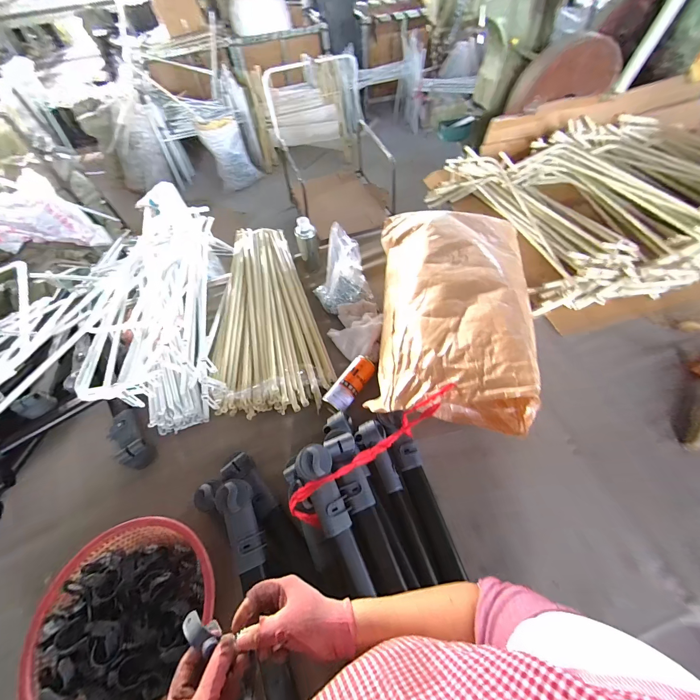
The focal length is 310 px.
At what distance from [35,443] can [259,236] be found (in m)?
0.852

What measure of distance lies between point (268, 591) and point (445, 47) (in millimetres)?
1689

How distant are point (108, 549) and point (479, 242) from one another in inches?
43.32

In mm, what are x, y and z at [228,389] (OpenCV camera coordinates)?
(-316, 103, 801)

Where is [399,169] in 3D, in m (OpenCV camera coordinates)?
(0.317, -1.151, 1.972)

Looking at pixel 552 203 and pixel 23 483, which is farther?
pixel 552 203

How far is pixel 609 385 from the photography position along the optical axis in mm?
935

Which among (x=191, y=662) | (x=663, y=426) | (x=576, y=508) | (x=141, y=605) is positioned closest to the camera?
(x=191, y=662)

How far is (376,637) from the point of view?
1.159 ft

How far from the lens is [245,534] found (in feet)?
1.948

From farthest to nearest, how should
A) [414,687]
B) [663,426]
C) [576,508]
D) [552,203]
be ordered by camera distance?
[552,203], [663,426], [576,508], [414,687]

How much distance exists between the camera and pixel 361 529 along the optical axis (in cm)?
59.9

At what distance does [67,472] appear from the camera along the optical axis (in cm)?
75.2

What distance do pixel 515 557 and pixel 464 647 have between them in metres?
0.461

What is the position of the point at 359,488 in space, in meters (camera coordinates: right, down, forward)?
(0.019, 0.276, 0.615)

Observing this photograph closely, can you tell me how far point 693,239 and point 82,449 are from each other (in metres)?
1.724

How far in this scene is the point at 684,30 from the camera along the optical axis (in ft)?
4.484

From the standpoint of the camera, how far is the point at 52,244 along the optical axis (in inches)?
64.54

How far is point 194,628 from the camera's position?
14.69 inches

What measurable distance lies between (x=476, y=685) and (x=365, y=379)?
2.008ft

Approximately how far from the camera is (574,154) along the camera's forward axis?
1.223 m
